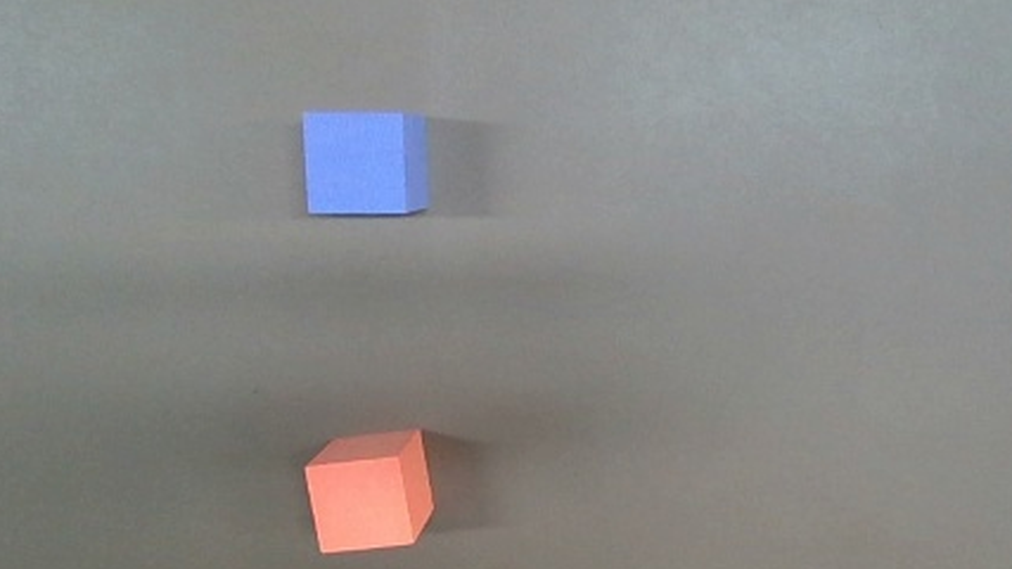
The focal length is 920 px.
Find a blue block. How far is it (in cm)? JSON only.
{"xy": [363, 157], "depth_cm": 54.8}
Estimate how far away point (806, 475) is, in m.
0.646
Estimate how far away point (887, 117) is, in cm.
59.6
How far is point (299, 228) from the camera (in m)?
0.614
